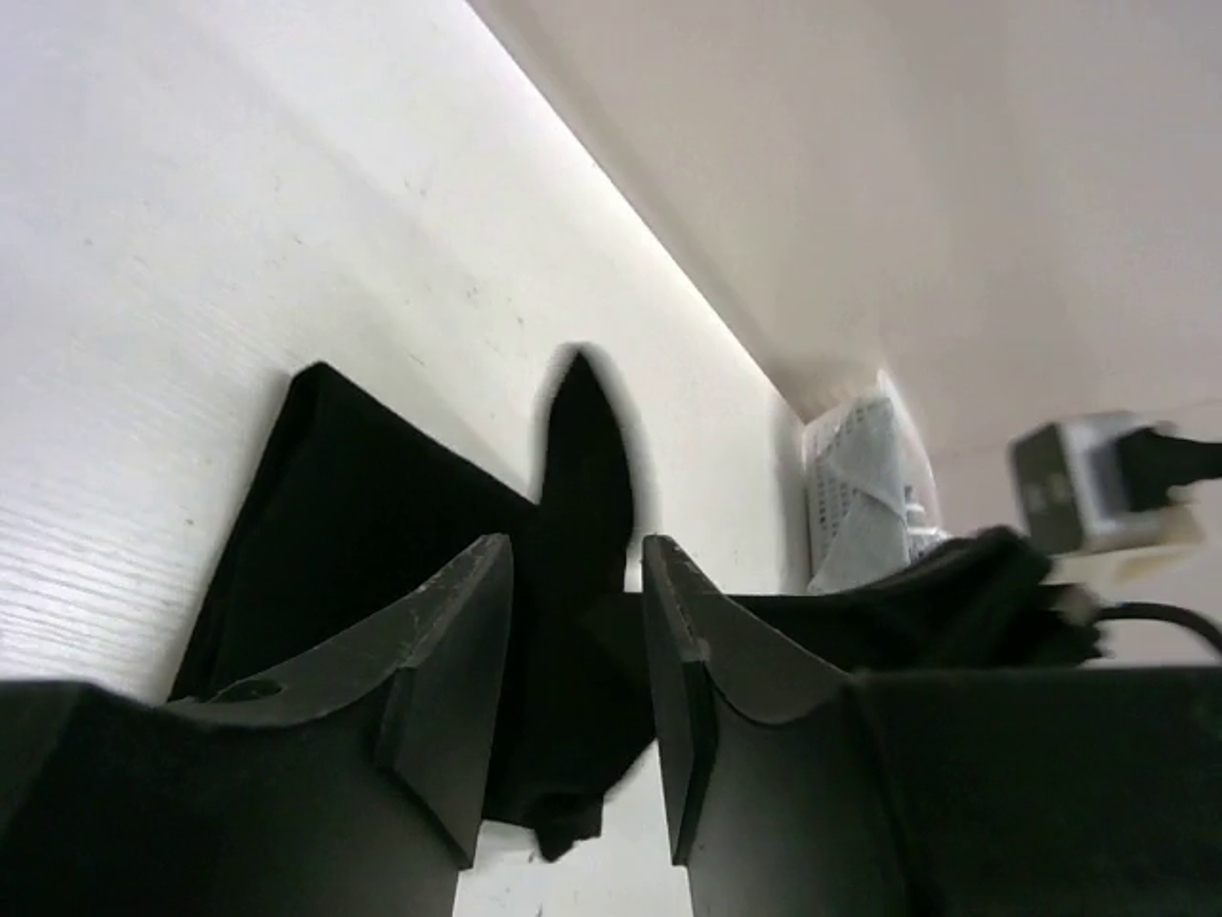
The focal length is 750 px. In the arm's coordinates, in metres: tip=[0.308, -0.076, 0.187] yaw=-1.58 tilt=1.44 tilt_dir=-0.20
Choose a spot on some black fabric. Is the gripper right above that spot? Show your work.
Black fabric: pixel (358, 507)
Where the gripper would land: (137, 658)
Gap right in the picture ≈ 0.069 m
Gap up in the picture ≈ 0.075 m
Picture right, in the arm's axes = (cos(yaw), sin(yaw)) = (cos(-1.58), sin(-1.58)) = (-0.009, -1.000)
Picture up, in the arm's axes = (-sin(yaw), cos(yaw)) = (1.000, -0.009)
Move = gap right · picture right + gap up · picture up = 0.069 · (-0.009, -1.000) + 0.075 · (1.000, -0.009) = (0.074, -0.070) m
Goal = tip + move = (0.308, -0.076) + (0.074, -0.070) = (0.382, -0.146) m
Distance to move = √(0.074² + (-0.070)²) = 0.102 m
Lined up (within 0.02 m)? 0.102 ≥ 0.02, so no
